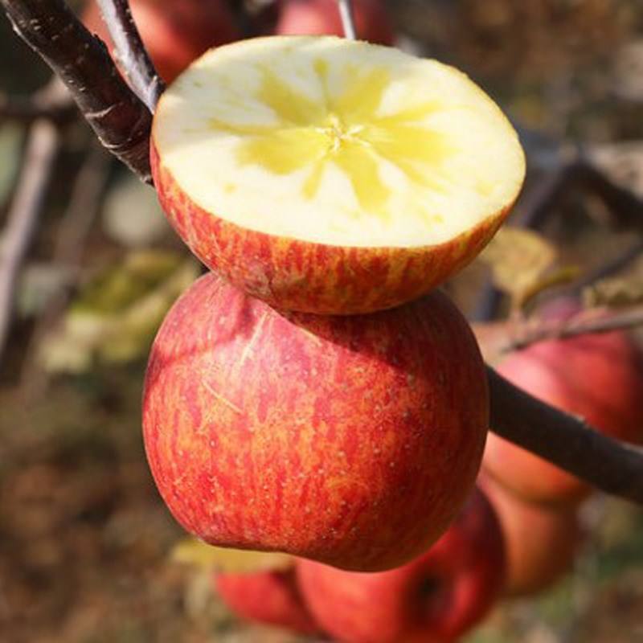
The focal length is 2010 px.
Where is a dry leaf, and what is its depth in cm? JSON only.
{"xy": [519, 260], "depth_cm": 65.8}
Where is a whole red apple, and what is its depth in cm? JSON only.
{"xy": [314, 426], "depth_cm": 45.0}
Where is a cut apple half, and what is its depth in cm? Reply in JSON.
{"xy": [331, 171], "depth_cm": 44.7}
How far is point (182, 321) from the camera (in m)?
0.47
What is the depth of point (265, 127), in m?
0.46
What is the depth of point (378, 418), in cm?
45.3
